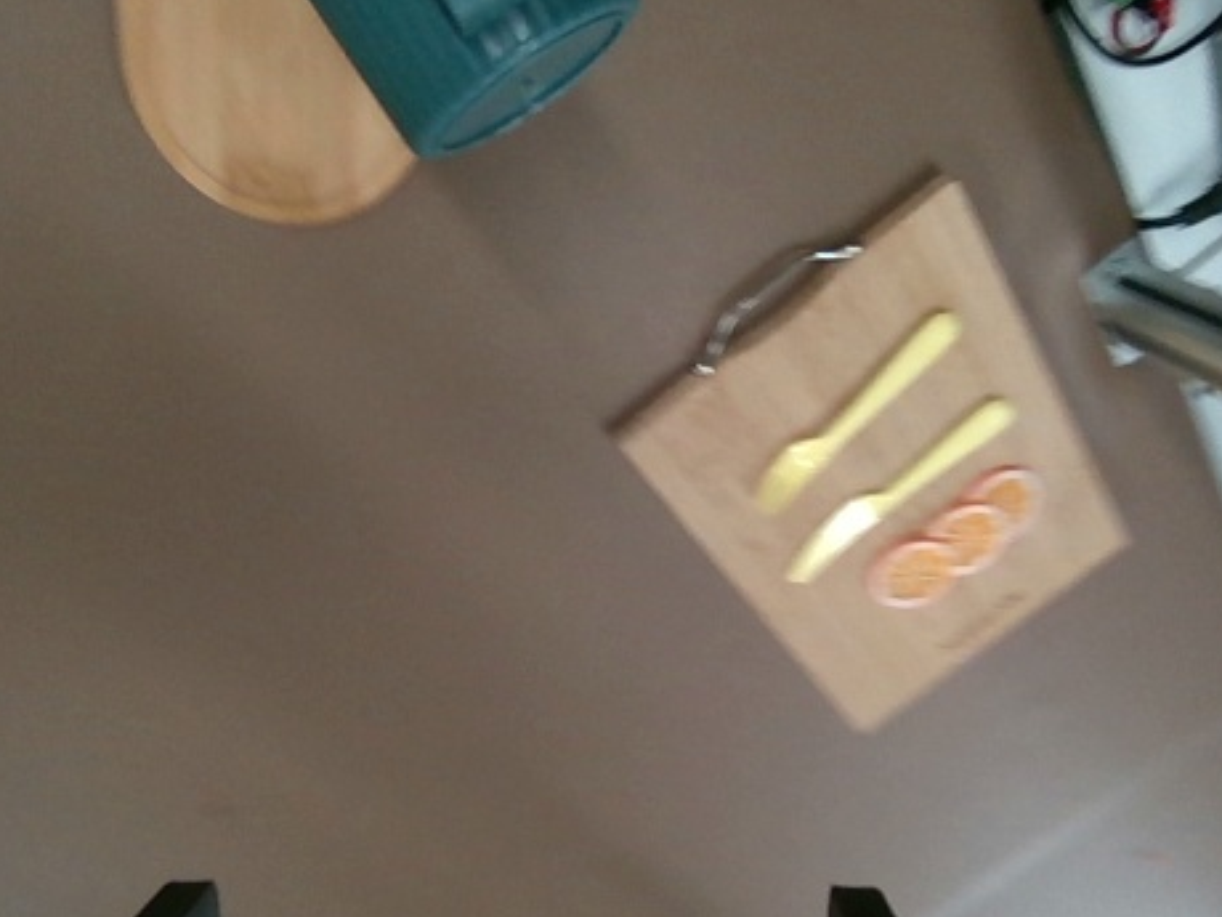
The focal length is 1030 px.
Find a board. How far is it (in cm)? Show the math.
Pixel: (713, 431)
Endpoints: (737, 588), (1041, 355)
Apparent size = √((1041 - 737)² + (588 - 355)²) = 383 px
Actual size ≈ 24.2 cm
Depth = focal length × actual size / apparent size = 1030 × 24.2 / 383 = 65.1 cm
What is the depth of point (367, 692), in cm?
66.8
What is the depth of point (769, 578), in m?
0.685
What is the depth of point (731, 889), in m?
0.862
